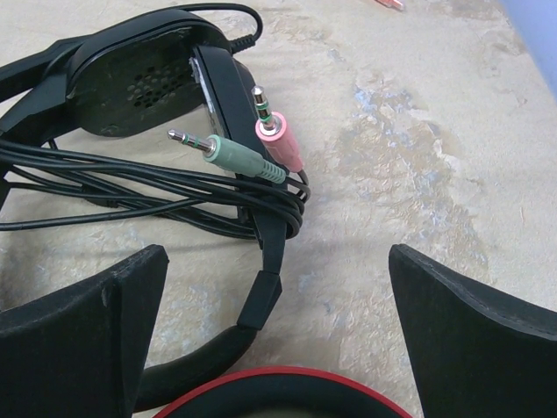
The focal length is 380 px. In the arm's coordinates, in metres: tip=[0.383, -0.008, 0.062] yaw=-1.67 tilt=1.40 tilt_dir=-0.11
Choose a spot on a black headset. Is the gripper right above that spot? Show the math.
Black headset: pixel (121, 93)
Spot straight below the gripper: (274, 267)
Gap right in the picture ≈ -0.080 m
Gap up in the picture ≈ 0.088 m
Picture right, in the arm's axes = (cos(yaw), sin(yaw)) = (cos(-1.67), sin(-1.67)) = (-0.099, -0.995)
Picture up, in the arm's axes = (-sin(yaw), cos(yaw)) = (0.995, -0.099)
Move = gap right × picture right + gap up × picture up = -0.080 × (-0.099, -0.995) + 0.088 × (0.995, -0.099) = (0.095, 0.071) m
New position = tip + move = (0.383, -0.008) + (0.095, 0.071) = (0.478, 0.063) m
Distance to move = √(0.095² + 0.071²) = 0.119 m
Lined up (within 0.02 m)? 0.119 ≥ 0.02, so no
